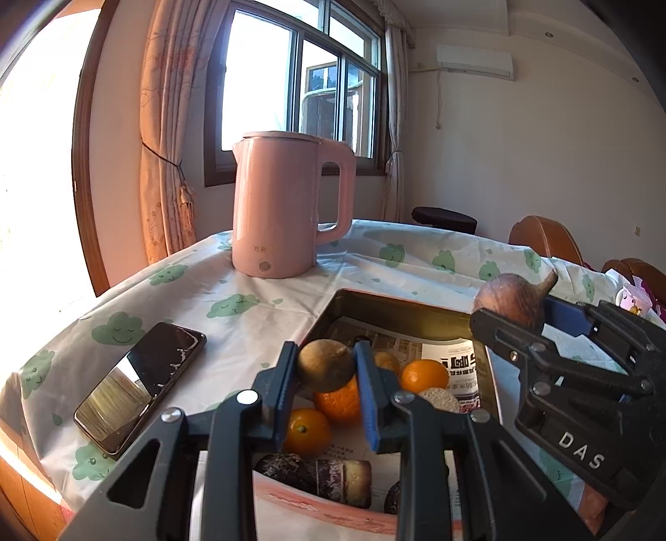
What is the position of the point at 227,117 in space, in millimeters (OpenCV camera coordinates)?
(-463, -785, 946)

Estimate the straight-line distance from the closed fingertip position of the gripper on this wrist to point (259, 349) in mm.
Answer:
127

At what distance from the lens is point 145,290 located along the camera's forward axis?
263 millimetres

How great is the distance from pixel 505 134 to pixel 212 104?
7.895 ft

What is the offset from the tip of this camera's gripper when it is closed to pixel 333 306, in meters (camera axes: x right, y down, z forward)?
(0.007, -0.013, 0.119)

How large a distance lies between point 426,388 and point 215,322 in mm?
226

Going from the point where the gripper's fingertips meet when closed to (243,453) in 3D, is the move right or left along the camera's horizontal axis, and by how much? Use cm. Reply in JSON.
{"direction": "left", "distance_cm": 2.1}

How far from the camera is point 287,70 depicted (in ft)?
3.578

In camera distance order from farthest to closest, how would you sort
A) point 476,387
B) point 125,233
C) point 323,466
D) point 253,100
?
point 253,100 > point 125,233 > point 476,387 > point 323,466

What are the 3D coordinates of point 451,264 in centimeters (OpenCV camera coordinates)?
(22.3, -3.7, 41.0)

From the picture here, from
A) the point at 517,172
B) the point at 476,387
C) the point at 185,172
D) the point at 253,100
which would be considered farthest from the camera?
the point at 517,172

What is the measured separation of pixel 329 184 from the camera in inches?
62.80

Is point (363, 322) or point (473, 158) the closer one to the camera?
point (363, 322)

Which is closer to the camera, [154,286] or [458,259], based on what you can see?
[154,286]

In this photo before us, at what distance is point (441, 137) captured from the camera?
201.8 cm

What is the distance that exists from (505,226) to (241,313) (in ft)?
8.413

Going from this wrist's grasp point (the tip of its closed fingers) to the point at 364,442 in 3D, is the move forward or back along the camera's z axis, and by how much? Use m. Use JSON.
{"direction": "forward", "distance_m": 0.021}

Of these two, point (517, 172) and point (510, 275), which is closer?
point (510, 275)

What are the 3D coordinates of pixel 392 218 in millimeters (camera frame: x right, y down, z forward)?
(630, -626, 2303)

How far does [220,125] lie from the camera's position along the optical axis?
0.864m

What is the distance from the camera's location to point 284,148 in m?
0.303

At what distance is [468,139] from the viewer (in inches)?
73.67

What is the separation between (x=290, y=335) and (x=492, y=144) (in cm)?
259.1

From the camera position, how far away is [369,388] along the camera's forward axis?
83 millimetres

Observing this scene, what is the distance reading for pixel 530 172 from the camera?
1627mm

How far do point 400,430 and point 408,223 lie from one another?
101.23 inches

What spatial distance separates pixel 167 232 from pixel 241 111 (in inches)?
29.19
